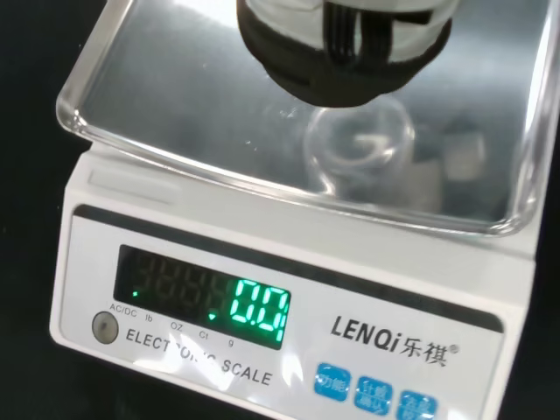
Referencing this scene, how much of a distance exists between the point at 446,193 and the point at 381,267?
0.036m

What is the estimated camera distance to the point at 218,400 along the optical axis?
0.238 meters

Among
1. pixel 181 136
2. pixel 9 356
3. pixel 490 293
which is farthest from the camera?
pixel 9 356

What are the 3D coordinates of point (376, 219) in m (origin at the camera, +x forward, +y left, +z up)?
(0.189, -0.033, -0.003)

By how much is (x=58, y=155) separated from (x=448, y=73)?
21.2cm

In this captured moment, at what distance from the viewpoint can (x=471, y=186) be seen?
187 millimetres

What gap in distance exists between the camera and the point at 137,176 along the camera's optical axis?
0.739 feet

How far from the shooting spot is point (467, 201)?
185 millimetres

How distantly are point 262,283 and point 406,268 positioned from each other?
5.6 cm

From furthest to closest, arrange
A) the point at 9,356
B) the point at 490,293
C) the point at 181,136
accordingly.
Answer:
1. the point at 9,356
2. the point at 181,136
3. the point at 490,293

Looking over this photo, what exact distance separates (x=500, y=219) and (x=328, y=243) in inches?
2.41

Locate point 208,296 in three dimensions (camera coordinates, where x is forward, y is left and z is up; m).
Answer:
(0.218, 0.030, -0.035)

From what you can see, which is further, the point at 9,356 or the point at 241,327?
the point at 9,356

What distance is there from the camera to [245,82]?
215 millimetres

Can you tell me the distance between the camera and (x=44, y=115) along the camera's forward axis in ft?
1.023

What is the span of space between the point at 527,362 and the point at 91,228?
192 mm

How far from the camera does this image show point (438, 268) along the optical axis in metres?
0.195

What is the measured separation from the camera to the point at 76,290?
0.234 m

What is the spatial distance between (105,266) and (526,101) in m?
0.179

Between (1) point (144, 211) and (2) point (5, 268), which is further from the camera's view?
(2) point (5, 268)

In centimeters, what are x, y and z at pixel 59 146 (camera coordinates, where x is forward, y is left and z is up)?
(30.3, 12.5, 3.6)

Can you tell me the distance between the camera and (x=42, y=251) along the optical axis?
28.0 cm
